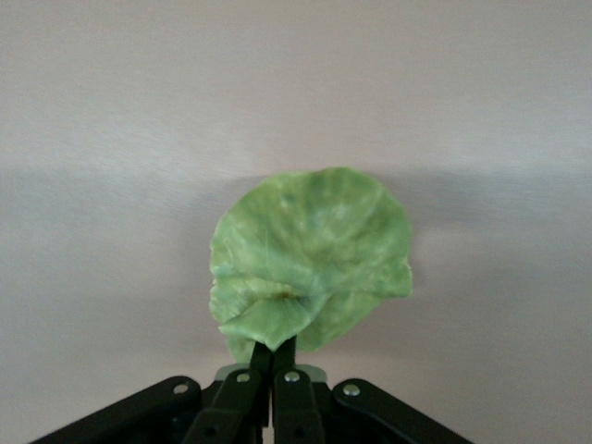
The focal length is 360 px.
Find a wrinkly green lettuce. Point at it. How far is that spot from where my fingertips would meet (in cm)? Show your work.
Where the fingertips would meet: pixel (276, 361), depth ~ 16.4 cm
Wrinkly green lettuce: pixel (311, 249), depth ~ 15.1 cm
Ahead = object depth - fingertip depth = 15.1 - 16.4 = -1.3 cm
Right of the fingertips ~ 1.5 cm
Down from the fingertips ~ -5.2 cm
Total distance = sqrt(ahead**2 + right**2 + down**2) = sqrt((-1.3)**2 + 1.5**2 + (-5.2)**2) = 5.6 cm
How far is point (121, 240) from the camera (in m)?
0.205
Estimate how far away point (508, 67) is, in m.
0.193
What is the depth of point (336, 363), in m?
0.214
